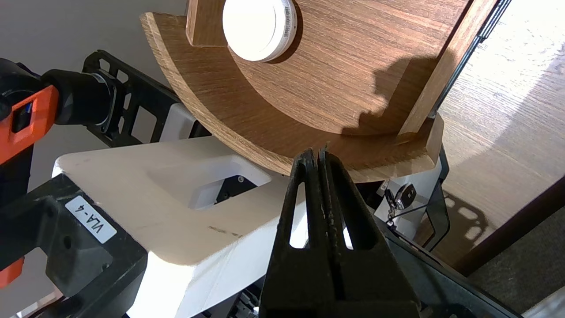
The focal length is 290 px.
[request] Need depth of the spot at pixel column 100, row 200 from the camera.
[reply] 18.8 cm
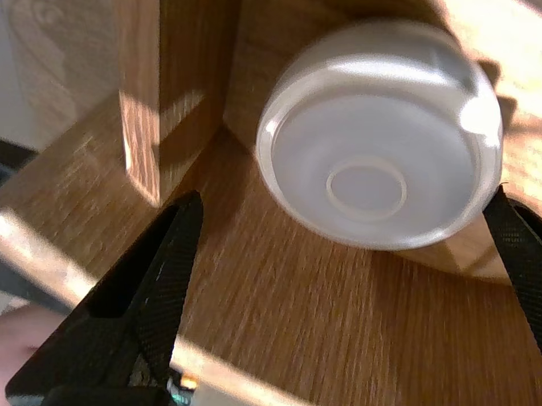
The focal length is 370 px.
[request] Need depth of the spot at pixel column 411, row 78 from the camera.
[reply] 9.5 cm
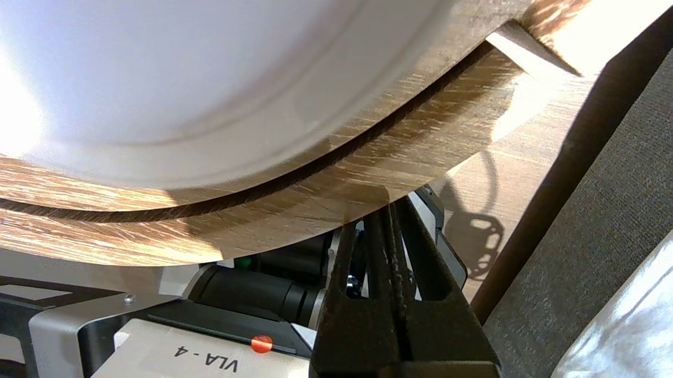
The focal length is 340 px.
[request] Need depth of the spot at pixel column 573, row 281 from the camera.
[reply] 55.5 cm
